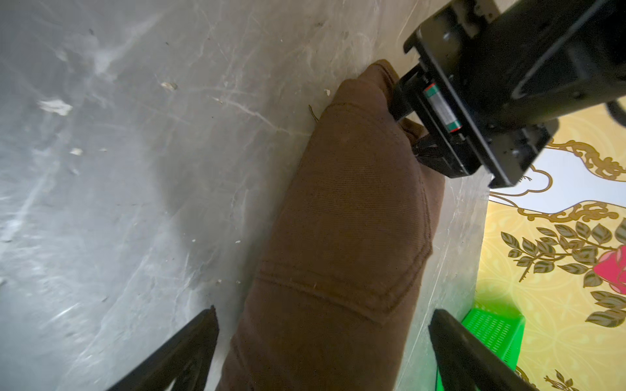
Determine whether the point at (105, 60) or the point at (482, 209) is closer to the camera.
Should be the point at (105, 60).
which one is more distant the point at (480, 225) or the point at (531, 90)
The more distant is the point at (480, 225).
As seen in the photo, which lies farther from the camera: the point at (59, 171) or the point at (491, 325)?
I think the point at (491, 325).
